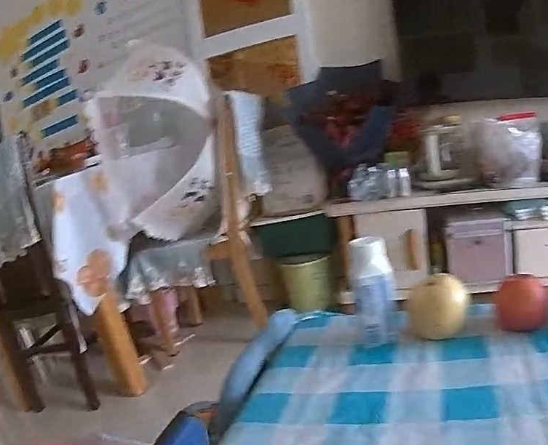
The scene depth at the spot at (52, 382) is 169cm.
Seen from the camera, of the spot at (298, 116) and the spot at (41, 188) the further one is the spot at (298, 116).
Looking at the spot at (121, 434) and the spot at (221, 139), what sits nearer the lens is the spot at (121, 434).
A straight line from the spot at (298, 116) to the spot at (121, 434) would be 124cm long.
